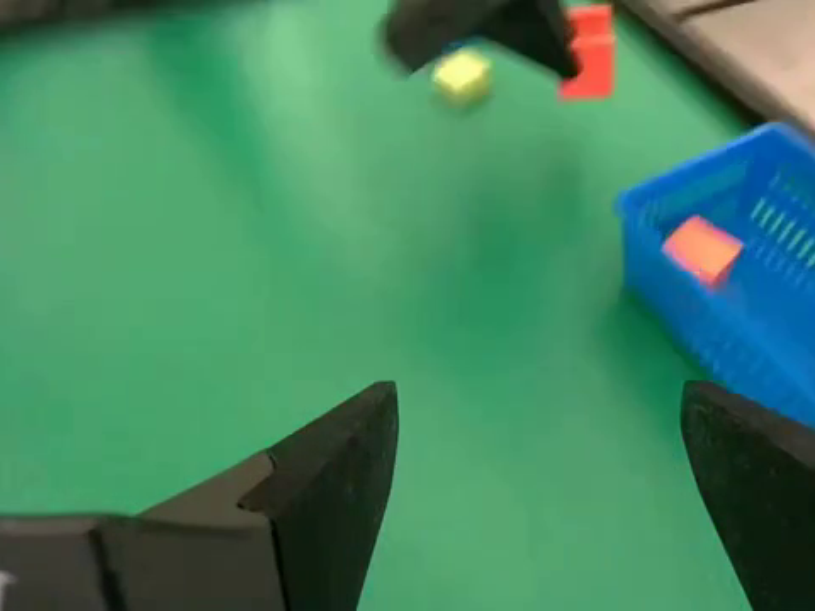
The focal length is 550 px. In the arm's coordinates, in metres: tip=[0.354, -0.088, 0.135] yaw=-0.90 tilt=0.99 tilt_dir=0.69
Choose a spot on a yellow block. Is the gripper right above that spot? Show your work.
Yellow block: at (460, 77)
Going straight down, the gripper lands at: (521, 556)
Error right in the picture: about -0.032 m
Error up in the picture: about 0.311 m
Picture right, in the arm's axes = (cos(yaw), sin(yaw)) = (cos(-0.90), sin(-0.90)) = (0.622, -0.783)
Picture up, in the arm's axes = (-sin(yaw), cos(yaw)) = (0.783, 0.622)
Move = error right * picture right + error up * picture up = -0.032 * (0.622, -0.783) + 0.311 * (0.783, 0.622) = (0.224, 0.218) m
New position = tip + move = (0.354, -0.088) + (0.224, 0.218) = (0.578, 0.130) m
Length of the move = sqrt(0.224^2 + 0.218^2) = 0.313 m
Lined up (within 0.02 m)? 0.313 >= 0.02, so no
